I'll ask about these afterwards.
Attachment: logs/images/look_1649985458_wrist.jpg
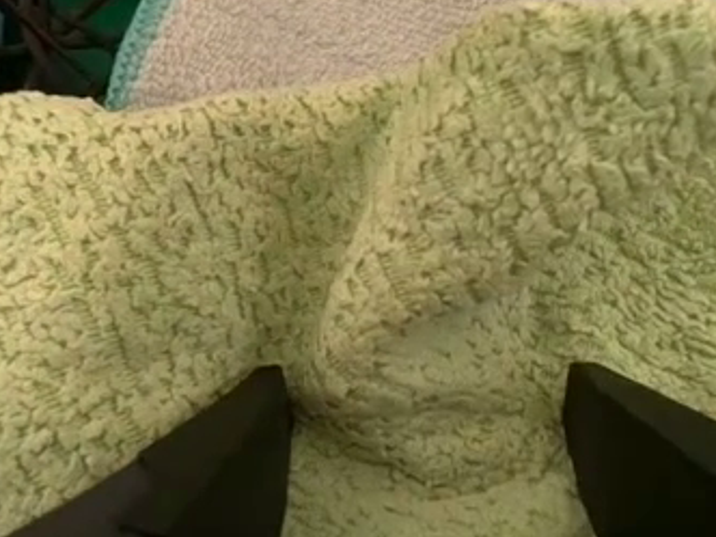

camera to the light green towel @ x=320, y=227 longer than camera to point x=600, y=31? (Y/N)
Y

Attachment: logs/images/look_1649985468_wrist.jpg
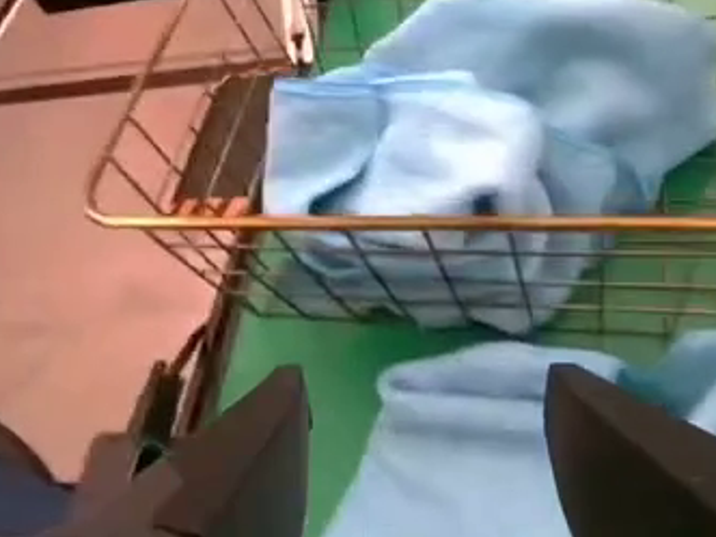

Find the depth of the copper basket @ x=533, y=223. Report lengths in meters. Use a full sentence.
Judging by eye, the copper basket @ x=533, y=223 is 0.239 meters from the camera.

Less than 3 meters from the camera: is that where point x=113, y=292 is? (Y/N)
Y

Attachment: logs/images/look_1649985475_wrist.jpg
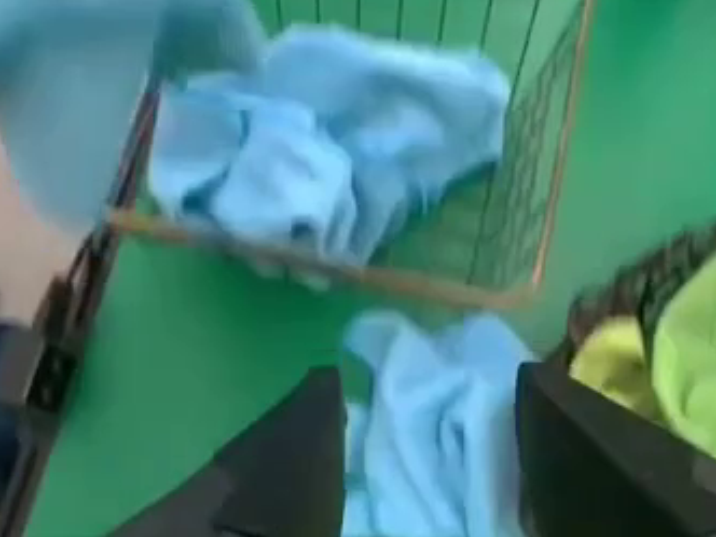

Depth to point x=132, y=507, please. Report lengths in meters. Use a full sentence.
Seen from the camera, point x=132, y=507 lies at a depth of 0.437 meters.

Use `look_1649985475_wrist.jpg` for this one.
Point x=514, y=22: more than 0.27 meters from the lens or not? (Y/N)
Y

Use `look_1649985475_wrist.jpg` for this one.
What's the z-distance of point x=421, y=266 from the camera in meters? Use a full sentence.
Point x=421, y=266 appears at a camera distance of 0.483 meters.

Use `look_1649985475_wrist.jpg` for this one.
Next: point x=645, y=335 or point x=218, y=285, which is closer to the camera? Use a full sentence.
Of the two, point x=645, y=335 and point x=218, y=285, the one nearest the camera is point x=645, y=335.

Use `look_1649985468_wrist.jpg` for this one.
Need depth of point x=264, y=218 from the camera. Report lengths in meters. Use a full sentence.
The distance from the camera to point x=264, y=218 is 0.257 meters.

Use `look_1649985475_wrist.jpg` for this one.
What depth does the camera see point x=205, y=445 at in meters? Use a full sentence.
From the lens, point x=205, y=445 is about 0.448 meters away.

